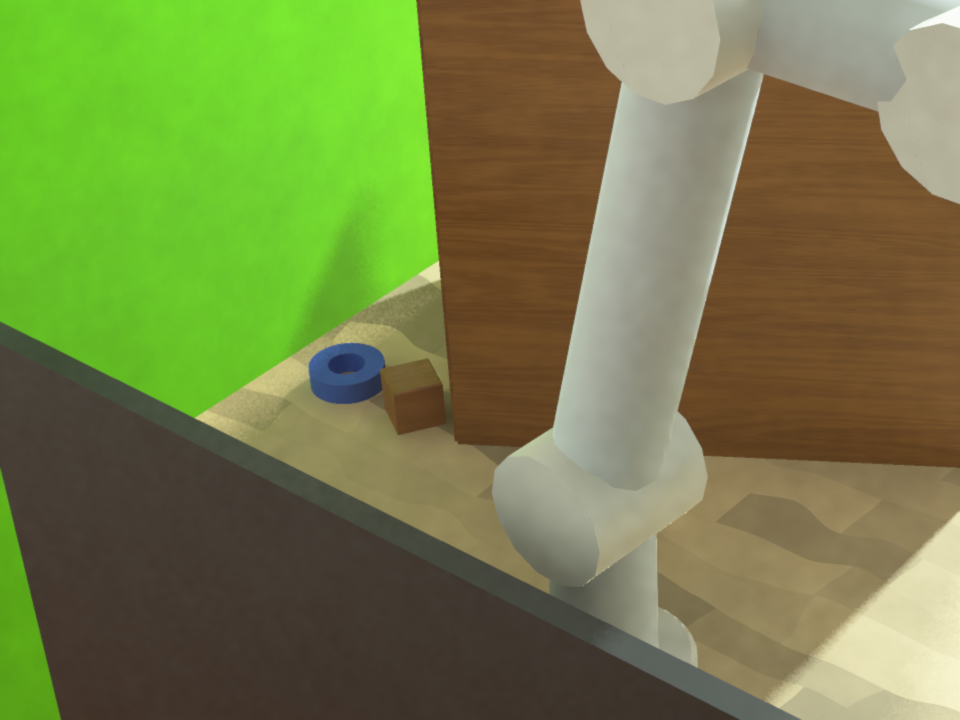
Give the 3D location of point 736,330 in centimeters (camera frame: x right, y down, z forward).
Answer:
(19.5, -2.2, 156.2)

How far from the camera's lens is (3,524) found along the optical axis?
6.414ft

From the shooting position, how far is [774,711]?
1.128m

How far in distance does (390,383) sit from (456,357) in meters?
0.079

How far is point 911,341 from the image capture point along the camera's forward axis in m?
1.542

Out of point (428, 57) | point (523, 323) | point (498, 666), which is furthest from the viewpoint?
point (523, 323)

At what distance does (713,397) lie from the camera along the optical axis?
1.600 metres

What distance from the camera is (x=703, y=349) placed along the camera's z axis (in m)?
1.577

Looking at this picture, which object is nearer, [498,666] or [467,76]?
[498,666]

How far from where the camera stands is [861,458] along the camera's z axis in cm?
160.9

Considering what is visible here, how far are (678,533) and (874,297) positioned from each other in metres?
0.229

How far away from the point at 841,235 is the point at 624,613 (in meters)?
0.349

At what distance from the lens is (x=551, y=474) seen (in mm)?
1262

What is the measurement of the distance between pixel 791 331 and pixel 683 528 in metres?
0.170

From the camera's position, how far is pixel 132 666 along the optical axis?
1.595m

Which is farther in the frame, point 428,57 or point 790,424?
point 790,424

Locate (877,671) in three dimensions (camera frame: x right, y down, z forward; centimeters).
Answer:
(27.3, 21.4, 141.5)

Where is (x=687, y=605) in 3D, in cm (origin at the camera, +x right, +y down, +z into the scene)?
(15.0, 17.7, 148.4)

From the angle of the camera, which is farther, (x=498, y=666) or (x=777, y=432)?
(x=777, y=432)

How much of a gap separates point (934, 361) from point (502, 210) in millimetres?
345

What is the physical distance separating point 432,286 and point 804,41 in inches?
35.00

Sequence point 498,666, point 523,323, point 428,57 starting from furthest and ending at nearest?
point 523,323 → point 428,57 → point 498,666

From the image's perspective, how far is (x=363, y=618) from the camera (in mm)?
1336
